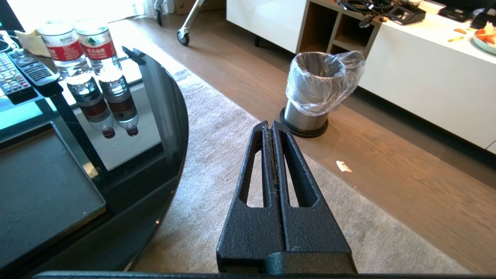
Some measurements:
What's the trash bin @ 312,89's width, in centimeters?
23.7 centimeters
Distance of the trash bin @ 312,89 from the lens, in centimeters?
94.0 centimeters
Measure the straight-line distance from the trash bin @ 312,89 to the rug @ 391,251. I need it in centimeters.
60.8 centimeters
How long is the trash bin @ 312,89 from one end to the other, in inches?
13.8 inches
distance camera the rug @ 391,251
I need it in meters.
0.823 meters
